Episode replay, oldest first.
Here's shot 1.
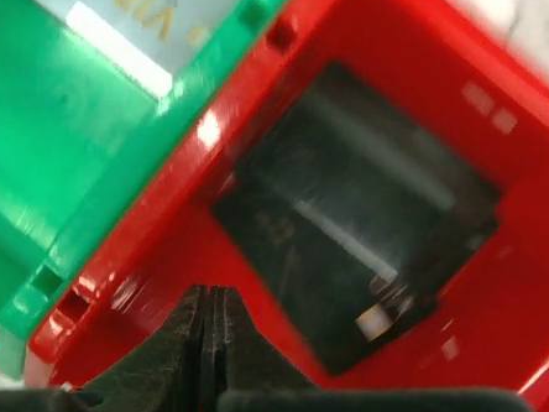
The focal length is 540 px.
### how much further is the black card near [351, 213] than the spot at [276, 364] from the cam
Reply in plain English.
By about 4.7 in.

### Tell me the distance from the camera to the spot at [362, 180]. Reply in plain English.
Looks like 8.2 in.

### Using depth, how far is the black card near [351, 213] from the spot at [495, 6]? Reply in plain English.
Around 3.9 in, point to point.

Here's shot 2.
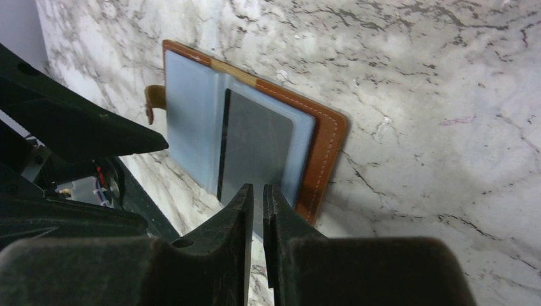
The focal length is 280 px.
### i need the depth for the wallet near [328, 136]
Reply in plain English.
Estimated at 5.2 in.

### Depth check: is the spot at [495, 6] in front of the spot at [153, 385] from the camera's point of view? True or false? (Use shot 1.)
False

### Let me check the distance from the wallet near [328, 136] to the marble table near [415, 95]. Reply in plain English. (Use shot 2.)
Straight line: 1.6 in.

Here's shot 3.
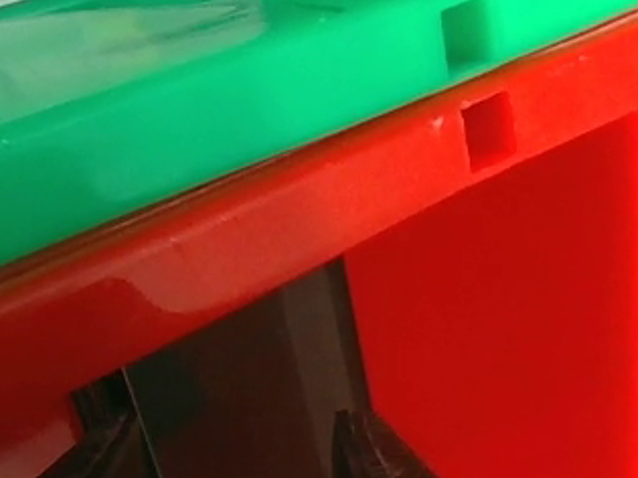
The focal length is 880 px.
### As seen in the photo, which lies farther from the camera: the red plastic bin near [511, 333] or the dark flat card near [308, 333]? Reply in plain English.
I think the dark flat card.

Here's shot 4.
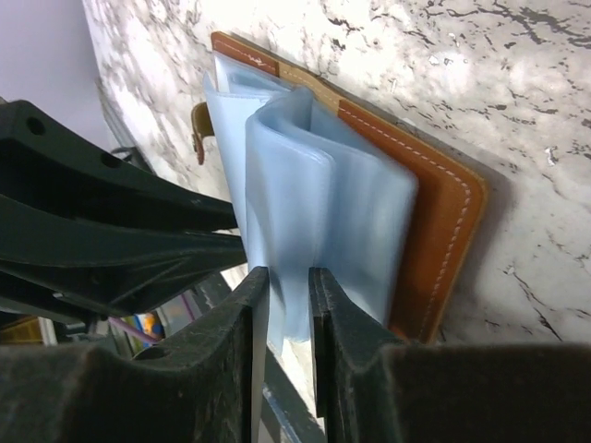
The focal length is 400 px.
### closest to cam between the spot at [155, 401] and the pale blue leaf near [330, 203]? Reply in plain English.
Looks like the spot at [155, 401].

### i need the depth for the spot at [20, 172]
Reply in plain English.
6.6 in.

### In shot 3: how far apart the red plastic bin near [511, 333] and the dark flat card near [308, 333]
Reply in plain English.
Estimated: 1.8 in.

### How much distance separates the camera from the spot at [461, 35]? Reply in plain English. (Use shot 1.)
I'd estimate 5.5 in.

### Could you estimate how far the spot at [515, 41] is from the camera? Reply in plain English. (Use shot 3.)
Somewhere near 3.8 in.

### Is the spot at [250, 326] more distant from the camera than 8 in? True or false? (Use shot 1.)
False

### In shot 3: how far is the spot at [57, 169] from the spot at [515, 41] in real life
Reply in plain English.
My estimate is 2.0 in.

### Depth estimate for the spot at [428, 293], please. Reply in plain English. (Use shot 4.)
It's roughly 4.8 in from the lens.

